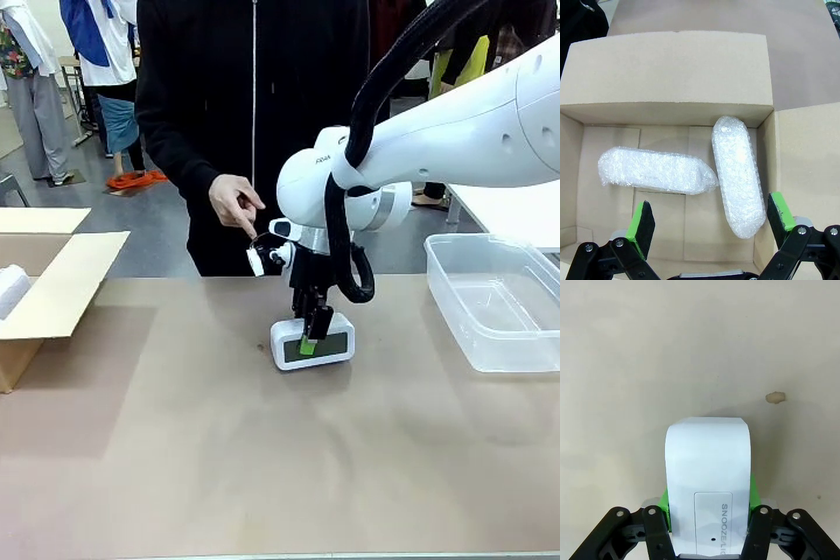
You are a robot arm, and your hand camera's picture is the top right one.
- the point at column 692, row 234 distance to camera: 0.341 m.
- depth reading for the open cardboard box at column 666, row 76: 0.287 m.
- estimated 3D distance, the point at column 824, row 38 to the open cardboard box at column 666, row 76: 0.421 m.
